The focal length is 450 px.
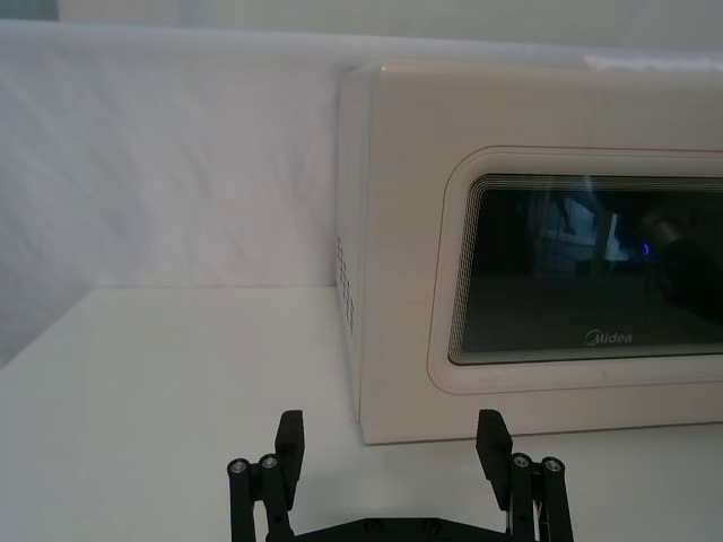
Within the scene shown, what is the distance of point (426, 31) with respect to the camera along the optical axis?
57.7 centimetres

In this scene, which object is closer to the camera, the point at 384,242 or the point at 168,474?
the point at 384,242

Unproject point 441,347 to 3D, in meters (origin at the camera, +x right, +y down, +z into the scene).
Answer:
(0.045, 0.045, 0.264)

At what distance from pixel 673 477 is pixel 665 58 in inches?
18.67

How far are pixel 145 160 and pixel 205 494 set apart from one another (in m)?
0.375

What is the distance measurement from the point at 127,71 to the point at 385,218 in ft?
1.282

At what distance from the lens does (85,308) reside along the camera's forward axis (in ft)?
1.624

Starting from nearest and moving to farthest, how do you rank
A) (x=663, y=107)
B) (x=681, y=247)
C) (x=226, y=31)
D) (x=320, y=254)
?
(x=663, y=107), (x=681, y=247), (x=226, y=31), (x=320, y=254)

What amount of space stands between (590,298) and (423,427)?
13.3 centimetres

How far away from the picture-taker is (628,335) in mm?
297

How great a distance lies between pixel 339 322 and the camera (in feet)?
1.593

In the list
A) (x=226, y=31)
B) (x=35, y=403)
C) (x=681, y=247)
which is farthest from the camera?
(x=226, y=31)

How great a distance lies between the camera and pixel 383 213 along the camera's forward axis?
0.736ft

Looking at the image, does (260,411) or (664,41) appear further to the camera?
(664,41)

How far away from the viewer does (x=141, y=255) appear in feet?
1.770

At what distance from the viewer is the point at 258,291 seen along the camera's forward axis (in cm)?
55.6

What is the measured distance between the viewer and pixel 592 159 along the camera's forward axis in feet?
0.768

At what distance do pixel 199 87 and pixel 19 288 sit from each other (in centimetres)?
33.2

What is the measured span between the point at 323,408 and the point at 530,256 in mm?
192

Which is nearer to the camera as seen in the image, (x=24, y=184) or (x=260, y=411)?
(x=260, y=411)

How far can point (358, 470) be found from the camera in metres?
0.285

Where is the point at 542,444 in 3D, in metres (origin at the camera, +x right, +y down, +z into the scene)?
(0.123, 0.120, 0.308)

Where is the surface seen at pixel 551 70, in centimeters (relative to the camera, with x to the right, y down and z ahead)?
(9.1, -9.8, 21.6)
